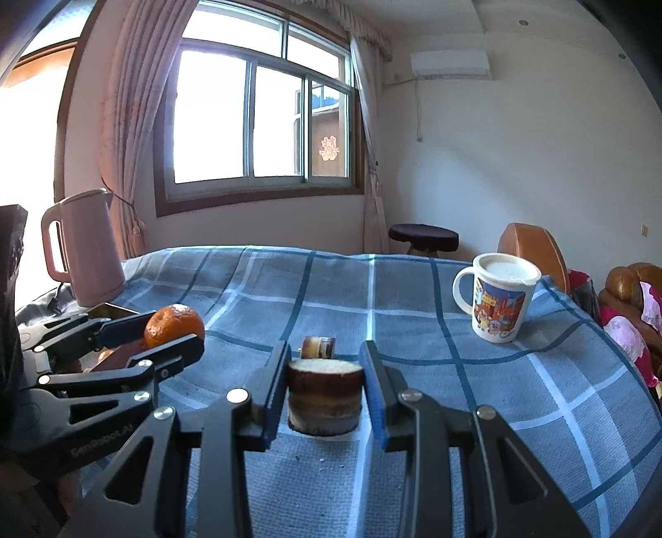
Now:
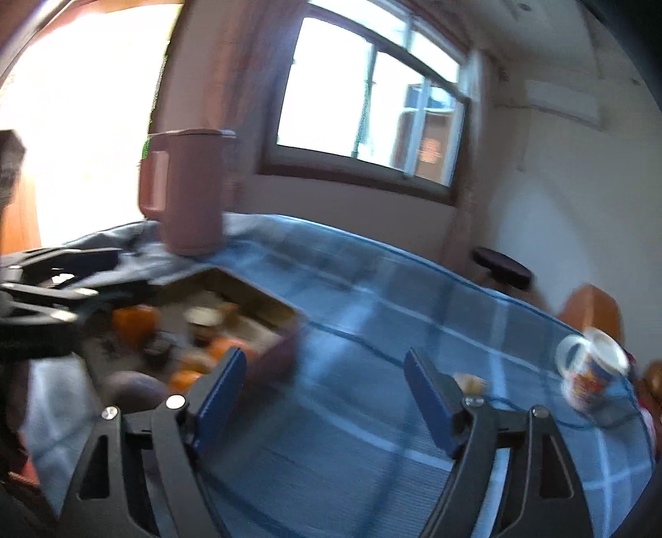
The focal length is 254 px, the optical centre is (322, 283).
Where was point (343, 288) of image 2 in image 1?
[210, 295]
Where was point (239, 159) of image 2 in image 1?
[139, 207]
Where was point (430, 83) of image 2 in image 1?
[312, 84]
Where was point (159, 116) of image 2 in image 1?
[60, 185]
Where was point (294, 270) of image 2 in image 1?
[173, 291]
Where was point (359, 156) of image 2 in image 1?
[255, 173]
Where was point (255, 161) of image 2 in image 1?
[155, 205]
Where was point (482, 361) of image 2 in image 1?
[354, 324]
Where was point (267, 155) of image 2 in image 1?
[167, 196]
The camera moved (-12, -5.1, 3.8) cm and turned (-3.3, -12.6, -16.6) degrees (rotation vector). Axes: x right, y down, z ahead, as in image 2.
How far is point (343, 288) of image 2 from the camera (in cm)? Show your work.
In image 1: (210, 295)
Lens distortion: too large to triangulate
Depth ≈ 37.9 cm
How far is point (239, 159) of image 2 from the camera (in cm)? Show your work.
In image 1: (139, 207)
Lens distortion: too large to triangulate
Depth ≈ 101.2 cm
